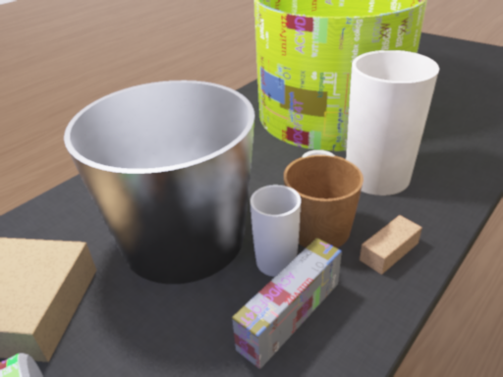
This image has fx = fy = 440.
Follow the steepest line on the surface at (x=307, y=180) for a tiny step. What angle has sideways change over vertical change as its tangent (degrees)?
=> 5
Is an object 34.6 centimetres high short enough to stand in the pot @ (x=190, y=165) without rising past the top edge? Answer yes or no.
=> No
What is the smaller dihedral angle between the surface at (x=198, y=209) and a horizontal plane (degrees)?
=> 84
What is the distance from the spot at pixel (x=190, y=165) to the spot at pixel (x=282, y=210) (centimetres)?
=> 14.7
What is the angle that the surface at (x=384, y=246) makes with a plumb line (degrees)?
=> 90
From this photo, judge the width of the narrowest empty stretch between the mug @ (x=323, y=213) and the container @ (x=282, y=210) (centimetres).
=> 0.6
